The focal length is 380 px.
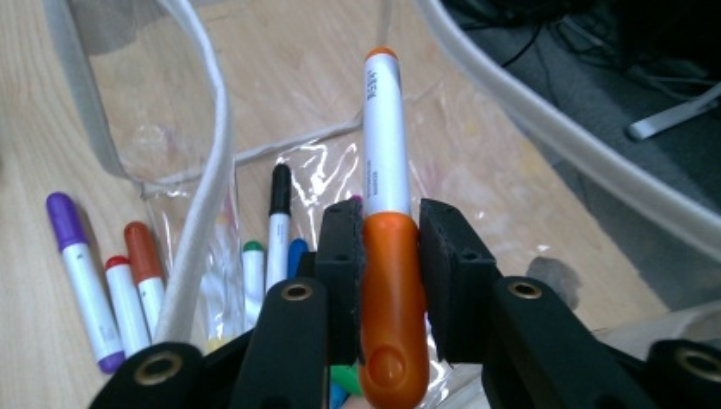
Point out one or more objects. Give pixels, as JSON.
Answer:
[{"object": "orange-capped marker", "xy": [385, 152]}]

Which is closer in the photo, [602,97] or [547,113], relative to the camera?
[547,113]

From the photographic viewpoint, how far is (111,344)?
229 mm

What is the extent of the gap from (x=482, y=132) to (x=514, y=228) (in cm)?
10.7

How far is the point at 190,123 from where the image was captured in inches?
12.74

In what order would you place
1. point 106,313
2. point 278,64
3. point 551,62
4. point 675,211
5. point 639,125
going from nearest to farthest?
point 675,211 → point 106,313 → point 278,64 → point 639,125 → point 551,62

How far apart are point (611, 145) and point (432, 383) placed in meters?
1.437

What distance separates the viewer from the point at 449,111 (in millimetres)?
388

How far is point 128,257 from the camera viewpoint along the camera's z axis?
25.8 cm

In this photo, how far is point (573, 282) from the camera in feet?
1.062

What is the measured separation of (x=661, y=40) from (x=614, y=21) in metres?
0.195

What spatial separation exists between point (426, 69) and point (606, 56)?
1.600 metres

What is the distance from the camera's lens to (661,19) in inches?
54.08

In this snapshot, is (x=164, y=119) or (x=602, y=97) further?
(x=602, y=97)

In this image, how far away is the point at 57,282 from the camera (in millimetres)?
251

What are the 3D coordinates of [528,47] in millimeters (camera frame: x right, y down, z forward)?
(687, -642, 1526)

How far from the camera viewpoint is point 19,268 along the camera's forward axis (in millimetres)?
251

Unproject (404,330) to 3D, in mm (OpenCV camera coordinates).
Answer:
(10, 28, 82)
